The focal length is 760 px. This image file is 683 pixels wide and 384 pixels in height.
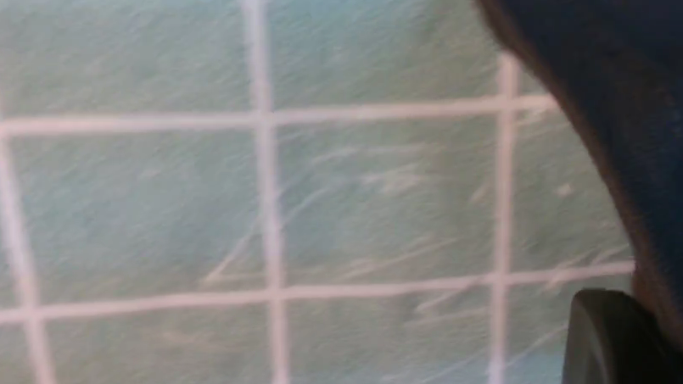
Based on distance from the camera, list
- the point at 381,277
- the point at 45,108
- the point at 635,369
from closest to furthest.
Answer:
the point at 635,369 → the point at 45,108 → the point at 381,277

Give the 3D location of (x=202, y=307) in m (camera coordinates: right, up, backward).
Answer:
(-0.029, -0.024, -0.159)

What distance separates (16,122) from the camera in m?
0.14

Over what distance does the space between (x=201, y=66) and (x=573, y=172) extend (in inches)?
3.07

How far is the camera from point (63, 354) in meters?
0.16

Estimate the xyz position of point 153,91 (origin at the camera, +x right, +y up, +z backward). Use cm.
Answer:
(-3.4, 1.8, -13.9)

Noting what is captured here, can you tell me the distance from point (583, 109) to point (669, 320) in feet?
0.18

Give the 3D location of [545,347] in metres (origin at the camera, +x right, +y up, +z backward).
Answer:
(0.046, -0.035, -0.176)

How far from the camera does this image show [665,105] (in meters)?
0.15

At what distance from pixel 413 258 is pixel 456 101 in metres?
0.04

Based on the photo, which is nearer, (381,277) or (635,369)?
(635,369)

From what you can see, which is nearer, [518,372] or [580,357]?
[580,357]

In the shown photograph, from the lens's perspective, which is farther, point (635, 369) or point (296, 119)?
point (296, 119)

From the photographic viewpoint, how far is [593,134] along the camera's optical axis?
5.87 inches

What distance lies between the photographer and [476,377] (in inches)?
6.96

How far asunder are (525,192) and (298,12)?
60 mm

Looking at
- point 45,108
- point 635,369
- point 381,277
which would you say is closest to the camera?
point 635,369

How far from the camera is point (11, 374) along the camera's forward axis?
0.526 feet

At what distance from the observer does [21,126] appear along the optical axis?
5.46 inches

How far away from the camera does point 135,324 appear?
15.9 centimetres

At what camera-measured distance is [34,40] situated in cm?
13.3

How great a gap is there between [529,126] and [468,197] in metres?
0.02
